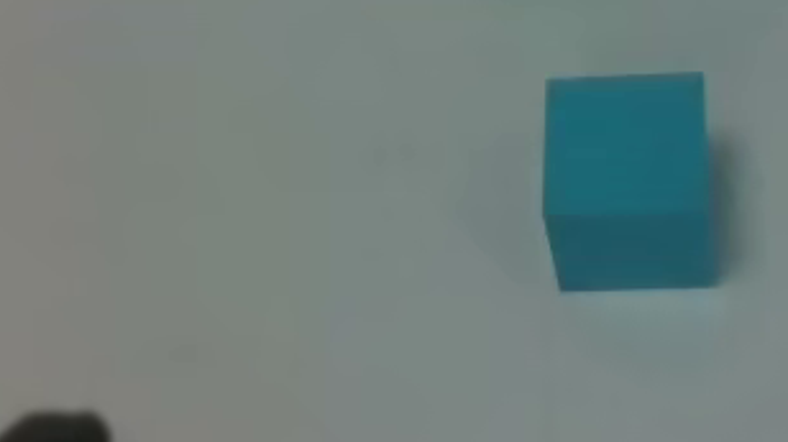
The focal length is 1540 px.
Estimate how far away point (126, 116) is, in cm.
42.3
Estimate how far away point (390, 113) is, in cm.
41.7
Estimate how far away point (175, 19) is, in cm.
44.4
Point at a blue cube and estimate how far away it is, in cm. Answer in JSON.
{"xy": [630, 157], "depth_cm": 35.3}
